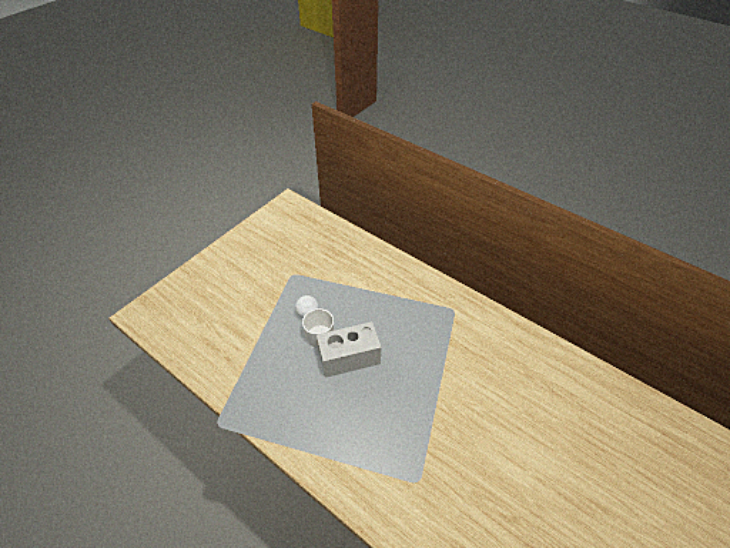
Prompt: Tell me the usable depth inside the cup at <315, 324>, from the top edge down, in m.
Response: roughly 0.060 m

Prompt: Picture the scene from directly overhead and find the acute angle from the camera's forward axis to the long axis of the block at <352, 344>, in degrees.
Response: roughly 74°

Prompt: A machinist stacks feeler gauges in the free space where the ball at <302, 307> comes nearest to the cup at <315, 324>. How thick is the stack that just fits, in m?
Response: roughly 0.012 m

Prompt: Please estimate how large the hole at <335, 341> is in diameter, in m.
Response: roughly 0.036 m

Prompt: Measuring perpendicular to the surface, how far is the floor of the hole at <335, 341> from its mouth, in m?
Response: roughly 0.029 m

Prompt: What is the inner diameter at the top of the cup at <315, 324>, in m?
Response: roughly 0.068 m

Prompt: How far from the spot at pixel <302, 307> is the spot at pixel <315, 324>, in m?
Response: roughly 0.055 m

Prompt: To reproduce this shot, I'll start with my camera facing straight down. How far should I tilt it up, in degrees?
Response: roughly 41°

